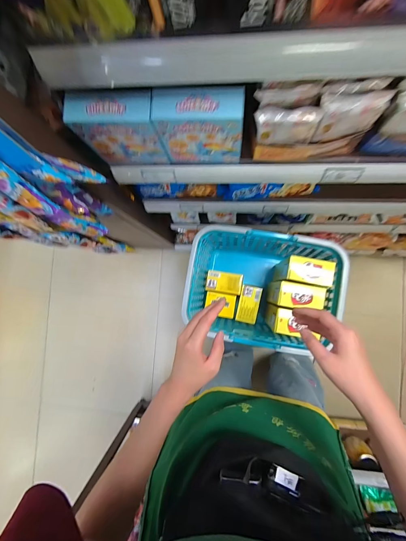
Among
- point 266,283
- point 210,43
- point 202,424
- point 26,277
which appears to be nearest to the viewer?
point 210,43

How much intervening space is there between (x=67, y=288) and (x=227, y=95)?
1.374 metres

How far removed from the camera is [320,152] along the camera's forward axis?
439 mm

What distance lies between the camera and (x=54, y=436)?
1339 mm

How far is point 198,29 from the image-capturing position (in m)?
0.302

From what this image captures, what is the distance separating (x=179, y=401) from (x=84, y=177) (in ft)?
1.217

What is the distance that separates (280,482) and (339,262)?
0.493 m

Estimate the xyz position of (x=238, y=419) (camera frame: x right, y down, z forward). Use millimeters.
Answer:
(70, 297, 547)

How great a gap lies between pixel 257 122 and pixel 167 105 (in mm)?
123

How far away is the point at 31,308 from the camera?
157.7 cm

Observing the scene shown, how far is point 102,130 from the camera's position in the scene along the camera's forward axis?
15.50 inches

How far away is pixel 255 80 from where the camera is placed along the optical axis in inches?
14.19

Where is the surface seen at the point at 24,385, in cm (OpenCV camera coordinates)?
(-102.5, 65.8, 157.3)

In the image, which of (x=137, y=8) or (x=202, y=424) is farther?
(x=202, y=424)

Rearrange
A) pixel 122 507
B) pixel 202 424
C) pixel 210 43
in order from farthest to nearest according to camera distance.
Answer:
pixel 202 424 > pixel 122 507 > pixel 210 43

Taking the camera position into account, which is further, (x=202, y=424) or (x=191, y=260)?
(x=191, y=260)

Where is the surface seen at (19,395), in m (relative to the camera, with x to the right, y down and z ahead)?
(-1.043, 0.711, 1.558)

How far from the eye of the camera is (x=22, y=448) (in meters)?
1.527

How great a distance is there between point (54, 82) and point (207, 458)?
1.902 ft

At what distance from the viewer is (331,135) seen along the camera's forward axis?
15.73 inches

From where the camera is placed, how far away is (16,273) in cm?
154.5

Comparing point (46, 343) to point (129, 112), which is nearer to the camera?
point (129, 112)

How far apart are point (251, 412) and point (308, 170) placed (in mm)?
547
